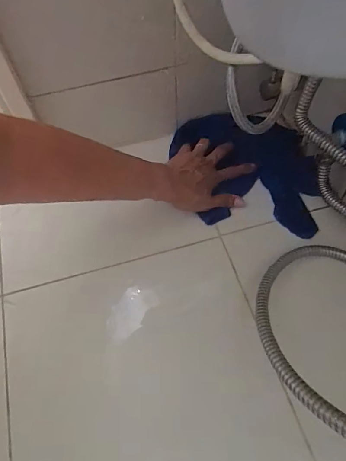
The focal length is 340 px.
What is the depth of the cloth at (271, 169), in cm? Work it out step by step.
Endpoints: (169, 158), (314, 159)
Real span ≈ 21.4 cm
Apparent span = sqrt((314 - 169)^2 + (159 - 158)^2) = 145 px
Distance from the camera = focal length * real span / apparent span = 340 * 21.4 / 145 = 50.2 cm
